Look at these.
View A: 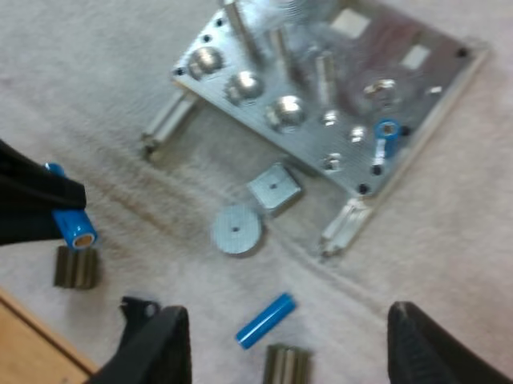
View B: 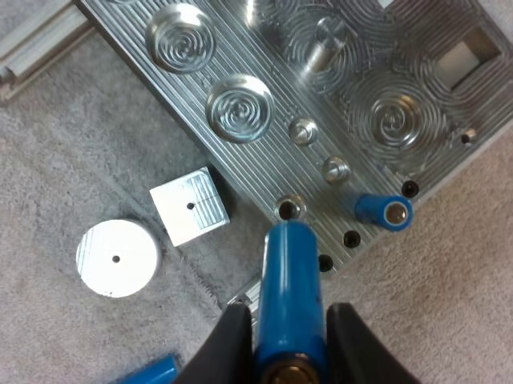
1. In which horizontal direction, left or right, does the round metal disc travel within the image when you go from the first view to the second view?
Left.
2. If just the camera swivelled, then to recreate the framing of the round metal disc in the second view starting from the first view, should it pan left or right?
Right.
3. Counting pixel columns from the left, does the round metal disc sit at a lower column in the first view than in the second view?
No.
